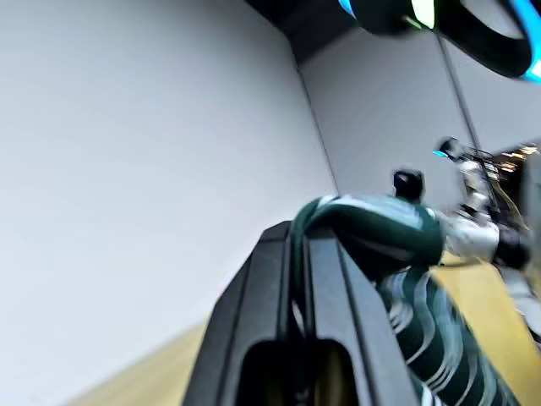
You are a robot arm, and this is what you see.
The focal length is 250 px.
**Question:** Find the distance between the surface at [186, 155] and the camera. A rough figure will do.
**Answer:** Approx. 106 centimetres.

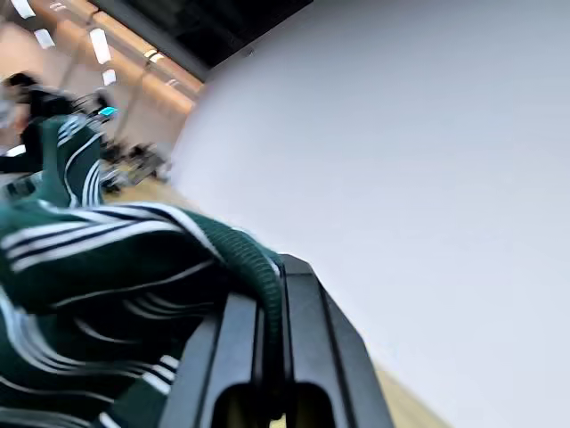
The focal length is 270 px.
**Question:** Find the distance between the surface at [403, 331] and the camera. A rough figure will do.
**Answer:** Approx. 74 centimetres.

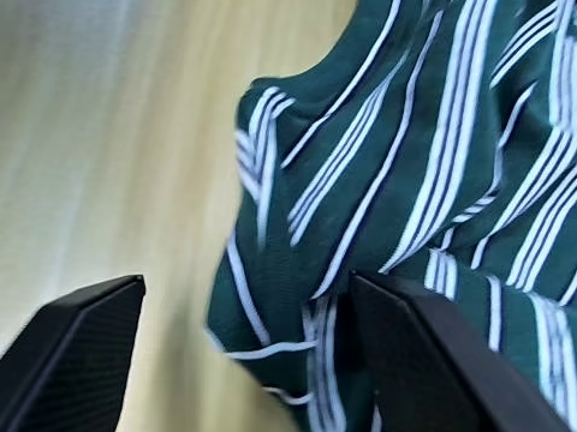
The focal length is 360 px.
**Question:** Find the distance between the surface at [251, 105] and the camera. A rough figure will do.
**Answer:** Approx. 14 centimetres.

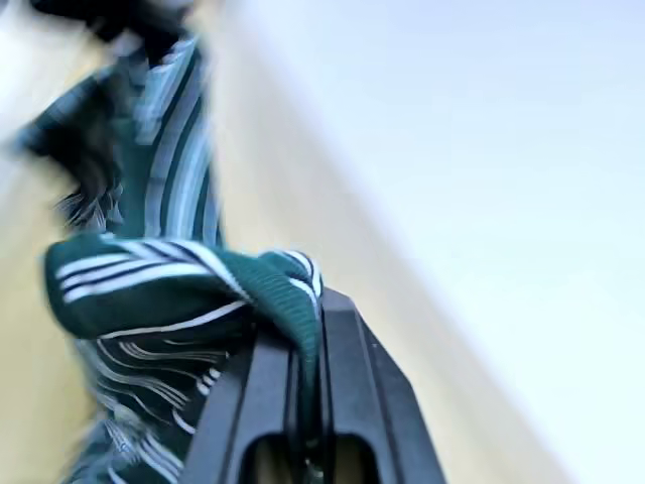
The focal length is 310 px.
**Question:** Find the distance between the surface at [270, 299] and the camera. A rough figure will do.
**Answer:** Approx. 7 centimetres.

